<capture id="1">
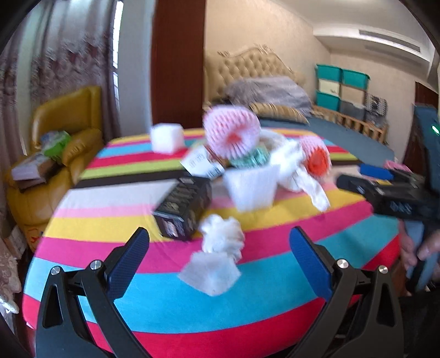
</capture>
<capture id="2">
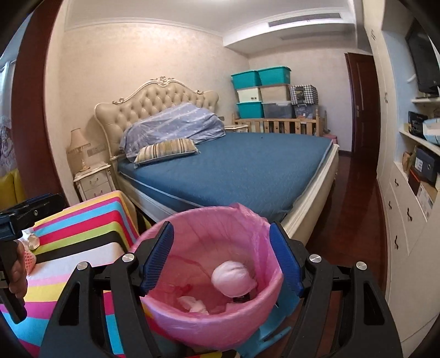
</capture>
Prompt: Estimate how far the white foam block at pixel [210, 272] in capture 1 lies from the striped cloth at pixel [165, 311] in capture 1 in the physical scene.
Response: ~57 mm.

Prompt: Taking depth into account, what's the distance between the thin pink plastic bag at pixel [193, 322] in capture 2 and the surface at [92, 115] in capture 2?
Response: ~2247 mm.

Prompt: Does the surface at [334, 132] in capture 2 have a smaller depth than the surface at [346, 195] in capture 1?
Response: No.

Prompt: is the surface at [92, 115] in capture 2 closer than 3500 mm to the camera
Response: Yes.

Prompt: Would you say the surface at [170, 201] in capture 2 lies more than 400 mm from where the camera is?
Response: Yes.

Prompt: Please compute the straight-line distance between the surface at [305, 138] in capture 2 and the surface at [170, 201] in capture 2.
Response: ~1391 mm.

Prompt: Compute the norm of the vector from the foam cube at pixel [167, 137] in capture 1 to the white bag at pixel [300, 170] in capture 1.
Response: ~293 mm.

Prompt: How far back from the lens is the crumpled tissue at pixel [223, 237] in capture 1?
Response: ~169 mm.

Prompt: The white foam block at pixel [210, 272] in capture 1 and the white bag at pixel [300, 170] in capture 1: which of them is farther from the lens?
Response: The white bag.

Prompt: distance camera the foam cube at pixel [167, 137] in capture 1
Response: ~375 mm.

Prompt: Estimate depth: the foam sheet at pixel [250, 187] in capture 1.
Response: ~223 mm.

